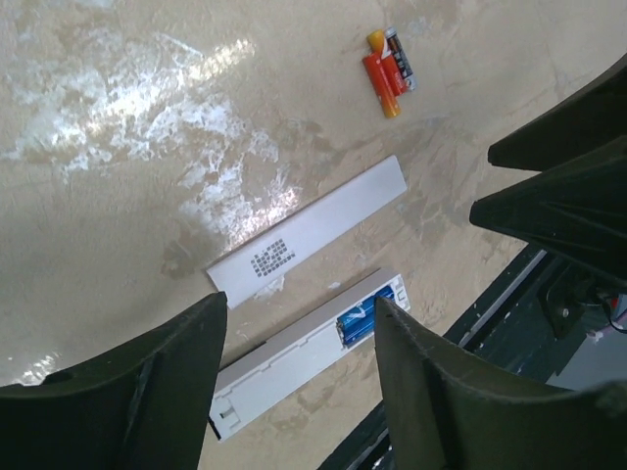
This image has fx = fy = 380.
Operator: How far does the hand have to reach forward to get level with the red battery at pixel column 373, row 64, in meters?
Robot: 0.166 meters
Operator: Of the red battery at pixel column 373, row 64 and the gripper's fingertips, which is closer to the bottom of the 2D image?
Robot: The gripper's fingertips
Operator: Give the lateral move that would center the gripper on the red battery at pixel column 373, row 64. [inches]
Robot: Right by 1.7 inches
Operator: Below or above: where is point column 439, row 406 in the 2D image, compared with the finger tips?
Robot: Below
